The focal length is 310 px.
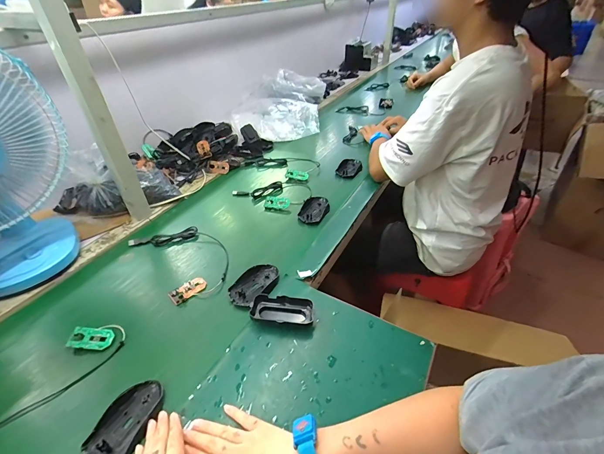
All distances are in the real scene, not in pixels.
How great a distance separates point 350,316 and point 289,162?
0.65m

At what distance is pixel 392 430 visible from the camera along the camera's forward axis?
37.2cm

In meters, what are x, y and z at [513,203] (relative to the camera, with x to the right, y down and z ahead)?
(0.863, -0.095, 1.256)

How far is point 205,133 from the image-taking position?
106.2 cm

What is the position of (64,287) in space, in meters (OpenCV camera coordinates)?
(-0.496, 0.127, 0.645)

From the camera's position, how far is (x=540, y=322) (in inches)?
65.52

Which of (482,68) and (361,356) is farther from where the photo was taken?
(482,68)

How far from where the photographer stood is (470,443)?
0.34 metres

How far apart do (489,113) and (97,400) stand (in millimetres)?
1023

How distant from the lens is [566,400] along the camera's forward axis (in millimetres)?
218

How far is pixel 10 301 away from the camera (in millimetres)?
598

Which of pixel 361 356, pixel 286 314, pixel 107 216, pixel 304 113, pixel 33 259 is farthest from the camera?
pixel 304 113

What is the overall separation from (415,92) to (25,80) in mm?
1839

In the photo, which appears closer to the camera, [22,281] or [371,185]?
[22,281]

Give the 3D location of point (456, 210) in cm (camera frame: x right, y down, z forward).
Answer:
(42.2, -4.6, 84.4)

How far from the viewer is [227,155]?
1021mm

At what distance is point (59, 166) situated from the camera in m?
0.62

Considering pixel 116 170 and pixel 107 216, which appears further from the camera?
pixel 107 216

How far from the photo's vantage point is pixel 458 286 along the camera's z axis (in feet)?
4.33

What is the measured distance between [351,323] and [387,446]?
209 mm

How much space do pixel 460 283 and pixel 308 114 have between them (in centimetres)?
95.2

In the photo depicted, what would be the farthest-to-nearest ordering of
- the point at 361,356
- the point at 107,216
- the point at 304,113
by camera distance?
the point at 304,113, the point at 107,216, the point at 361,356

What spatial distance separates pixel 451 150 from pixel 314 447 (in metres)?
0.70
